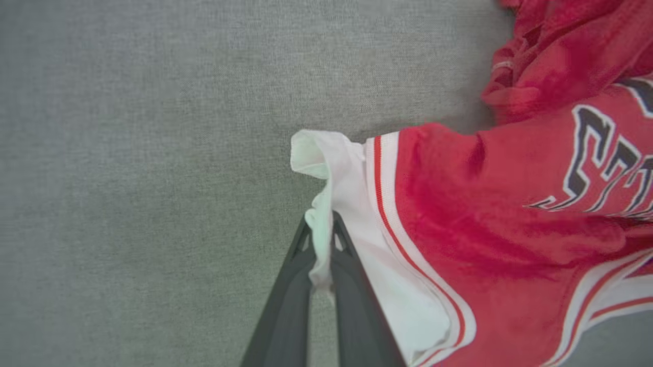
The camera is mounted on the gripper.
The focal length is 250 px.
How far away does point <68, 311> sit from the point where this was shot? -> 13.9 cm
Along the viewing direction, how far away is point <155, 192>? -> 14.5 cm
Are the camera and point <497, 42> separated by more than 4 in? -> yes
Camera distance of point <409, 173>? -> 13.1 cm
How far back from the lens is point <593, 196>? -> 11.1 cm
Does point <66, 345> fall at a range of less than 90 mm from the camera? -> no
